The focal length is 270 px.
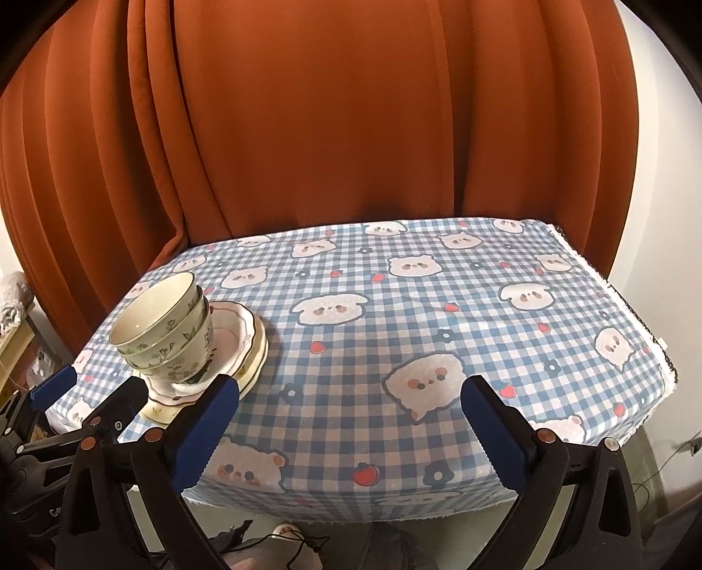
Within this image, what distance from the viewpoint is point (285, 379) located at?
0.317m

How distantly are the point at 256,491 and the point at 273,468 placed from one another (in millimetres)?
34

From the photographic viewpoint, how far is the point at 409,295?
1.406 feet

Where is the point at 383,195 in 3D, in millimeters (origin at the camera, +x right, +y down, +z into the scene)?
(84, -258, 627)

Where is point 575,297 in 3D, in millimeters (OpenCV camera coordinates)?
(424, -6, 376)

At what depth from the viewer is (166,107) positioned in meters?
0.409

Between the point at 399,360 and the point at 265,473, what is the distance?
20.6 cm

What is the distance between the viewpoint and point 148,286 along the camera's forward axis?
55.0 cm

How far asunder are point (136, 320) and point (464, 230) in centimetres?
68.5

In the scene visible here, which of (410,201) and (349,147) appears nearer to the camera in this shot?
(349,147)

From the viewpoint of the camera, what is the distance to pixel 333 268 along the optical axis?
0.515 metres

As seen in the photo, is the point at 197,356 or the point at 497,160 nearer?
the point at 197,356

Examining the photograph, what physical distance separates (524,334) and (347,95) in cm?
57.0

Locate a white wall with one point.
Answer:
[649,219]

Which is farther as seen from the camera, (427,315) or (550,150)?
(550,150)

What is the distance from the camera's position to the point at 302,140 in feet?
1.745

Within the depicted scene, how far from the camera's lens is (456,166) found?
583 millimetres

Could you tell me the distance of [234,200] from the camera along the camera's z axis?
2.059 feet
